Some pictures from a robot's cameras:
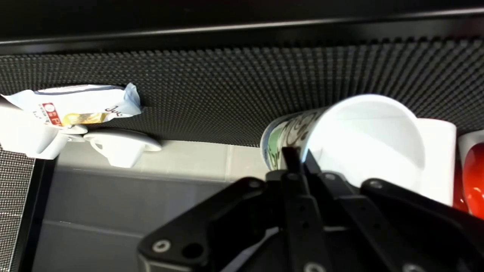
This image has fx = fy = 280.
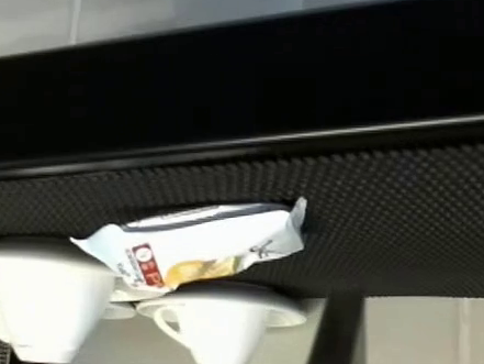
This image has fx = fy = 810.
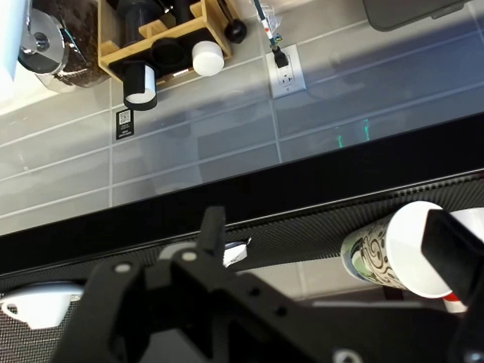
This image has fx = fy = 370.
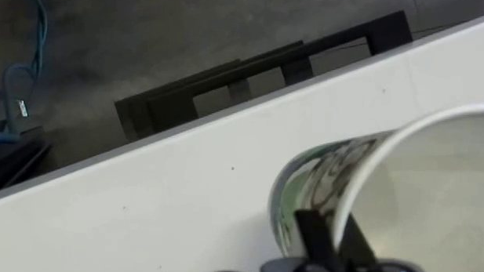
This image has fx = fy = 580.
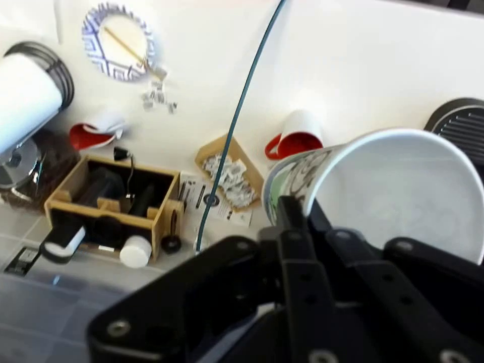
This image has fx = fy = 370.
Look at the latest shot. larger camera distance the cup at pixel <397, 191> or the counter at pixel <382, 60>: the counter
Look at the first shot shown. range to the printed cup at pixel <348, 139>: 210 mm
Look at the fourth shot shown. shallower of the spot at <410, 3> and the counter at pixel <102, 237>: the counter at pixel <102, 237>
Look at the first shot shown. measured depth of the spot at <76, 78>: 218 mm
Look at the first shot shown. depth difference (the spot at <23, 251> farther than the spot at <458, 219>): 422 mm
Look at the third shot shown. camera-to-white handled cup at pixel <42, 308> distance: 491 mm
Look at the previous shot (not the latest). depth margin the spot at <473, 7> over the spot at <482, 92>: 895 mm
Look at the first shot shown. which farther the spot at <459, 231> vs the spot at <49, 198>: the spot at <49, 198>
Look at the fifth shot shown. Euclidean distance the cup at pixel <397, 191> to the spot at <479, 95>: 665 mm
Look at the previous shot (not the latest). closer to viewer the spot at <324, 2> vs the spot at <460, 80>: the spot at <460, 80>
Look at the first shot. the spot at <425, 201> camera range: 109 mm
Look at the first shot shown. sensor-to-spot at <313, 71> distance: 167 mm
